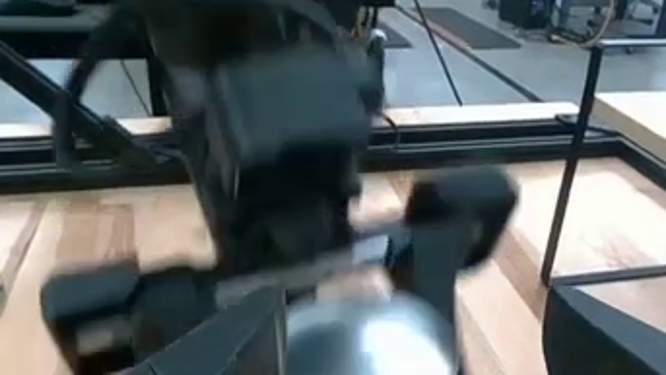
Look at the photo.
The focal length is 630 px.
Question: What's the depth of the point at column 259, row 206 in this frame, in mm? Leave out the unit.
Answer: 223

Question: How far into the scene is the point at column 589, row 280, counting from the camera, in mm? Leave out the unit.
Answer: 469

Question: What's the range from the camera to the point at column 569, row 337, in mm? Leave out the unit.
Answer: 93

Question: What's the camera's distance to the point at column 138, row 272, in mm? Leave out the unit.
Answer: 210

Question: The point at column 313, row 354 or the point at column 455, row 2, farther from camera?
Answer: point at column 455, row 2

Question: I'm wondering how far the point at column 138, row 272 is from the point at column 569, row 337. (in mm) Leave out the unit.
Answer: 154

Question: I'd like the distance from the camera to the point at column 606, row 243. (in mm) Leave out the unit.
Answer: 520

